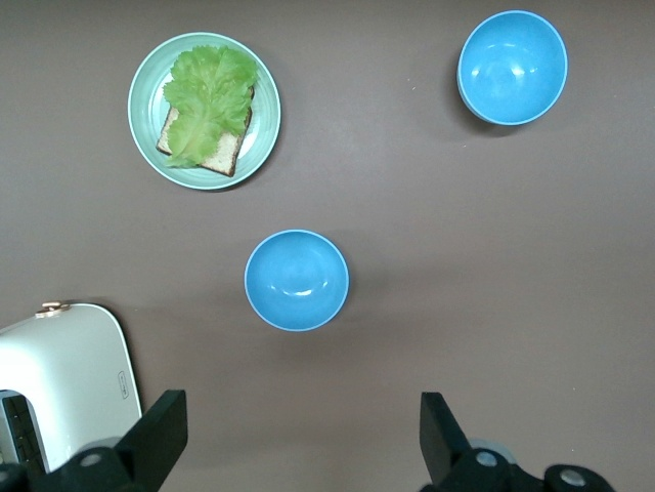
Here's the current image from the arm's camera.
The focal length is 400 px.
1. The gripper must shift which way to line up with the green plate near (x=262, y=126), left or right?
left
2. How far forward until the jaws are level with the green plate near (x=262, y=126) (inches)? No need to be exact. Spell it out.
fifteen inches
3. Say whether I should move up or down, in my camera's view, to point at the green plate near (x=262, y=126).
up
